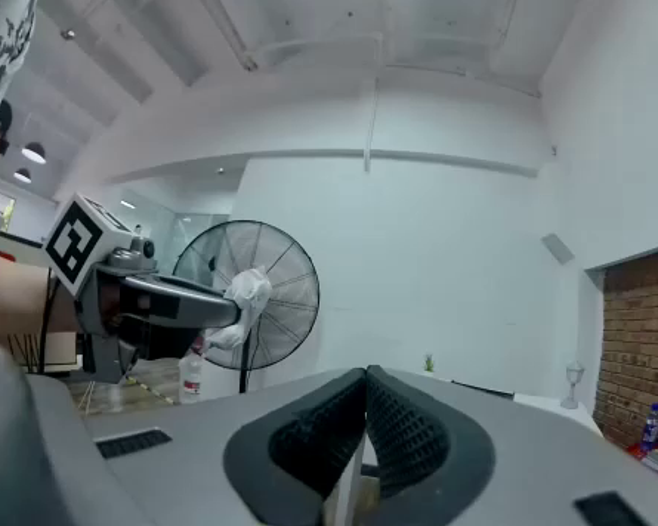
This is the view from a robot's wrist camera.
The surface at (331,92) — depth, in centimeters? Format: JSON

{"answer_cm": 191.6}

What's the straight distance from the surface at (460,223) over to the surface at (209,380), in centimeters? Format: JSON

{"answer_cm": 237.0}

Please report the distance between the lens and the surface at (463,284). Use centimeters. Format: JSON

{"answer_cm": 132.4}

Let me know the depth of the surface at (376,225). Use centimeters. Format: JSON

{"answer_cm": 157.6}

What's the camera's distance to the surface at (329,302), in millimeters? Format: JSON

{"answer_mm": 1571}

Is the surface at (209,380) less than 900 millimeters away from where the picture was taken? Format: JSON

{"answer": false}

